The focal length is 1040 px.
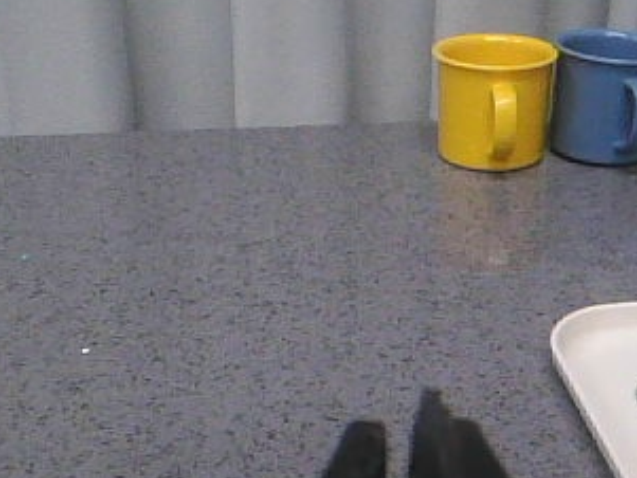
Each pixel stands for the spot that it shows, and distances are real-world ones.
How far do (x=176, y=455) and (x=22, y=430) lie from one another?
63mm

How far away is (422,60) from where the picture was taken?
2.346 ft

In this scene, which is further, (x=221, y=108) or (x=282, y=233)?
(x=221, y=108)

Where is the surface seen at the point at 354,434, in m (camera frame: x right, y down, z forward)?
(0.004, 0.023, 0.121)

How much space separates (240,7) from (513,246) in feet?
0.861

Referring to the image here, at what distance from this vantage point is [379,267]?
51.5 cm

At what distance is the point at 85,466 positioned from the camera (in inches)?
14.92

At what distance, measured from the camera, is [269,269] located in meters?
0.516

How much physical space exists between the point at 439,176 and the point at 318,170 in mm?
75

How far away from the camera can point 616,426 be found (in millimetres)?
383

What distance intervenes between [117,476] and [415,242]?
0.224m

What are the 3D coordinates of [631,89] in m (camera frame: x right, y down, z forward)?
(0.183, -0.088, 0.597)

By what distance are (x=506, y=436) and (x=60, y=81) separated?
427 millimetres

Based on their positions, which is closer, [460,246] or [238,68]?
[460,246]

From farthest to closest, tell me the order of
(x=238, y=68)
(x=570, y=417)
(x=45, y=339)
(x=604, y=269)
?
1. (x=238, y=68)
2. (x=604, y=269)
3. (x=45, y=339)
4. (x=570, y=417)

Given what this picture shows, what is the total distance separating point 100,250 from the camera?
0.542m

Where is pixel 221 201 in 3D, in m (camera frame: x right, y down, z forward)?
(-0.055, -0.021, 0.599)

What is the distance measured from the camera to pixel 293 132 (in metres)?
0.707

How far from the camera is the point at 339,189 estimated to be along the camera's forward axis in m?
0.611

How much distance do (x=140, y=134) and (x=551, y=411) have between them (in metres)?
0.399

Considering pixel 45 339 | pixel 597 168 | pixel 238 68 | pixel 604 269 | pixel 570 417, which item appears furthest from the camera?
pixel 238 68

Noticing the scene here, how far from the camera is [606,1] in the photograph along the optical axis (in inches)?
27.87

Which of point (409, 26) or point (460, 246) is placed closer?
point (460, 246)
